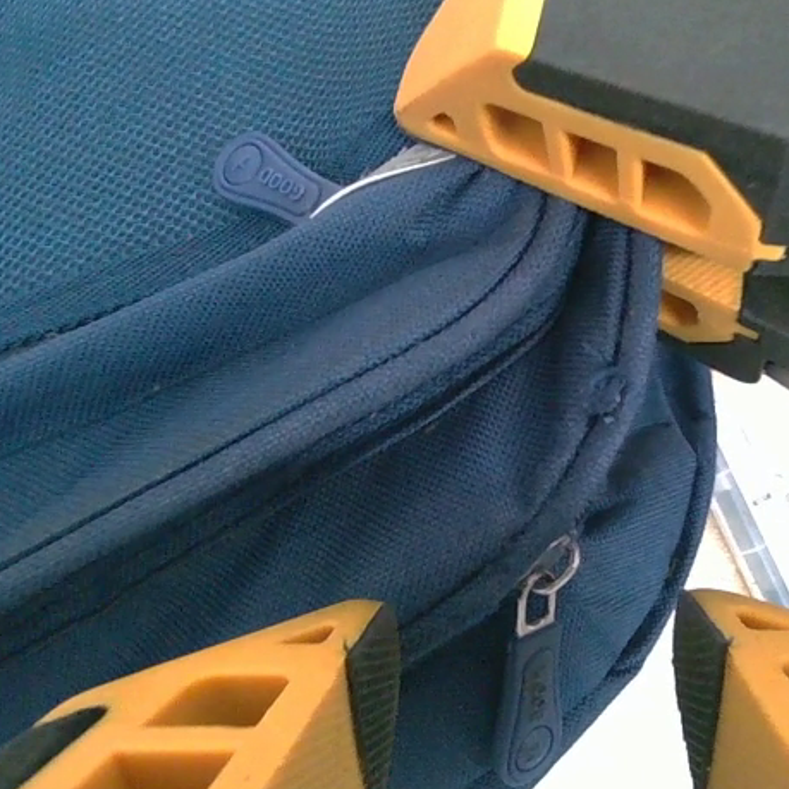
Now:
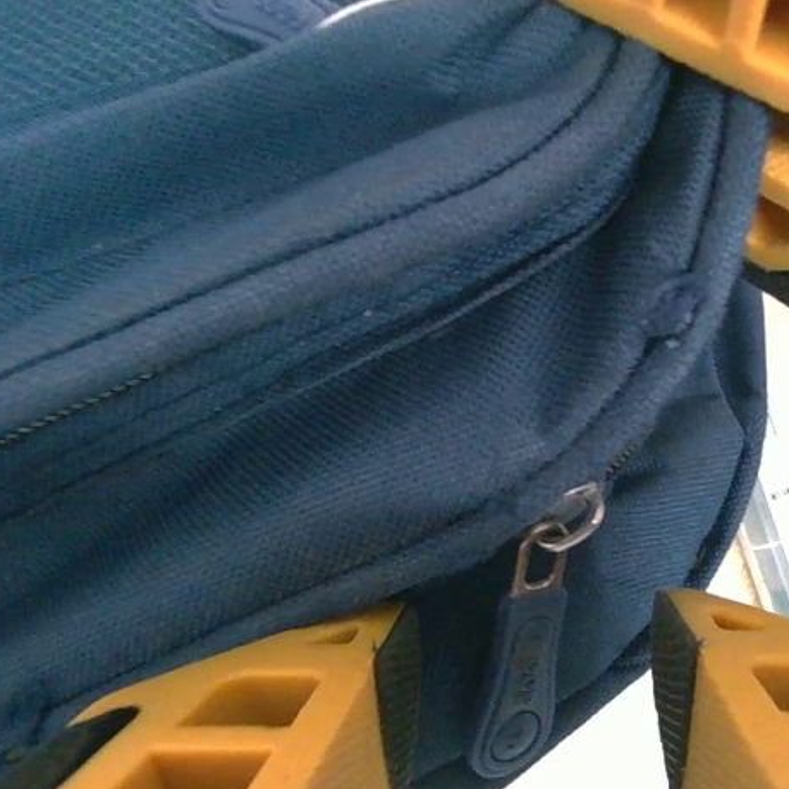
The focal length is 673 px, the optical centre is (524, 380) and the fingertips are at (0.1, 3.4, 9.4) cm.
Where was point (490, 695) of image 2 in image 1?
[509, 718]
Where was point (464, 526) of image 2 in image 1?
[470, 588]
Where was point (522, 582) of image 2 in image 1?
[524, 624]
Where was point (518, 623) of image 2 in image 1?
[525, 657]
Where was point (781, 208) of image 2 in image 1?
[685, 301]
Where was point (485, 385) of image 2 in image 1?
[473, 466]
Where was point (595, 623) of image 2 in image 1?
[588, 640]
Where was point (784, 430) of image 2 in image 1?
[756, 439]
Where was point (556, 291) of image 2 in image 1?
[519, 383]
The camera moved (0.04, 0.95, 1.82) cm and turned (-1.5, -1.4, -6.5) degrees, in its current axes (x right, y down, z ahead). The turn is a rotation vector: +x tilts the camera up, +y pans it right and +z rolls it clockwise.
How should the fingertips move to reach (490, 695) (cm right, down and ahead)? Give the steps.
Match in image 1: (509, 718)
Lens distortion: small
Without the rotation = (509, 718) rotated by (1.5, 1.4, 6.5) degrees = (489, 693)
Parallax in y = 693 - 695 = -2 px, too small to triangulate
Estimated depth: about 9.2 cm
Right of the camera = (x - centre x) * depth / focal length = (490 - 524) * 9.2 / 673 = -0.5 cm
Down from the camera = (y - centre y) * depth / focal length = (695 - 380) * 9.2 / 673 = 4.3 cm
Offset = (right, down, depth) - fingertips = (-0.5, 4.3, 9.2) - (0.1, 3.4, 9.4) = (-0.6, 0.9, -0.2) cm
Would the fingertips close on that exact spot? yes
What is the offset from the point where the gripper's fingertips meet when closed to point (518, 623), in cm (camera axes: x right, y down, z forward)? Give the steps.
Match in image 1: (525, 657)
Lens distortion: too large to triangulate
Estimated depth: about 8.9 cm
Right of the camera = (x - centre x) * depth / focal length = (518 - 524) * 8.9 / 673 = -0.1 cm
Down from the camera = (y - centre y) * depth / focal length = (623 - 380) * 8.9 / 673 = 3.2 cm
Offset = (right, down, depth) - fingertips = (-0.1, 3.2, 8.9) - (0.1, 3.4, 9.4) = (-0.2, -0.2, -0.5) cm
Would the fingertips close on that exact spot? yes
